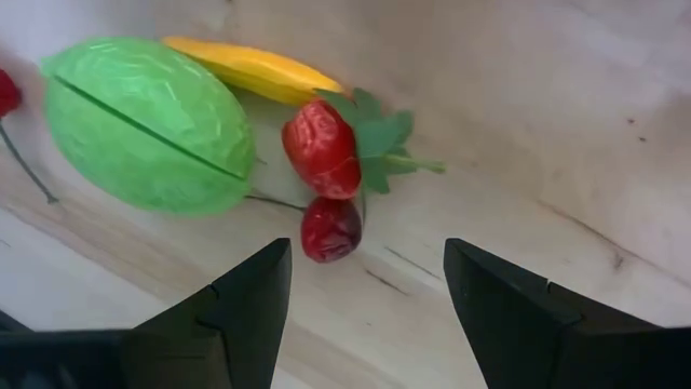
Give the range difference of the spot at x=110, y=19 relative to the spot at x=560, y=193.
around 2.2 cm
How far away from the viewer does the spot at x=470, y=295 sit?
around 9.3 cm
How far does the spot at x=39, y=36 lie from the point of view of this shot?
around 14.1 cm
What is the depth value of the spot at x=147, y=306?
around 16.6 cm
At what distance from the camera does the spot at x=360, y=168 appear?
around 9.9 cm
